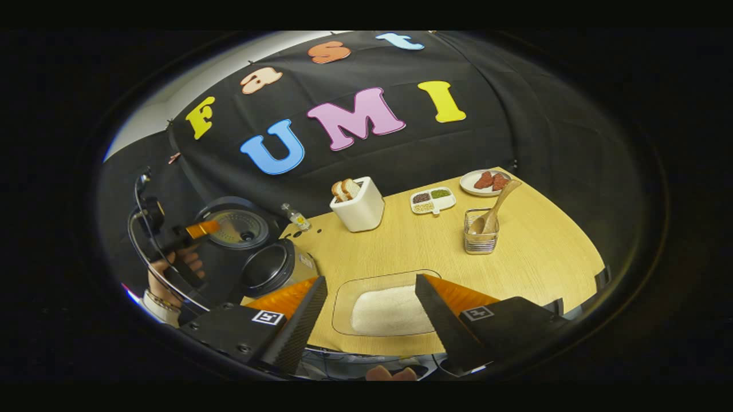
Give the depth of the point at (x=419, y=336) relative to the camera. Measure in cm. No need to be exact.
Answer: It's roughly 25 cm from the lens.
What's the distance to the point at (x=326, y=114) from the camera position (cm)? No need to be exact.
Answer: Looks like 59 cm.
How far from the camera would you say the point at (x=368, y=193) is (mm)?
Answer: That's 605 mm.
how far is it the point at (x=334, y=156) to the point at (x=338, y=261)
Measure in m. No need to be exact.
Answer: Just about 0.52 m.
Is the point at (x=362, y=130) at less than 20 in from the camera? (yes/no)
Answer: no
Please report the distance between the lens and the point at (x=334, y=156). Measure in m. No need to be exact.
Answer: It's 0.74 m away.
